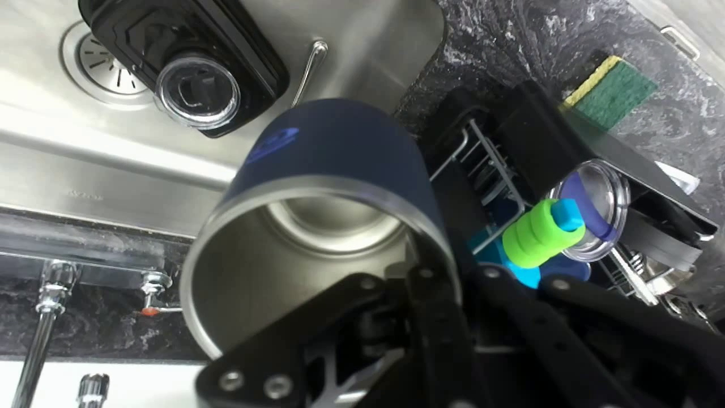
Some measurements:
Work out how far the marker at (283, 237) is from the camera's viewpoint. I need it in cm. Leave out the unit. No marker in this image
Locate the mug and estimate the distance from the camera (cm). (340, 144), 14.3cm
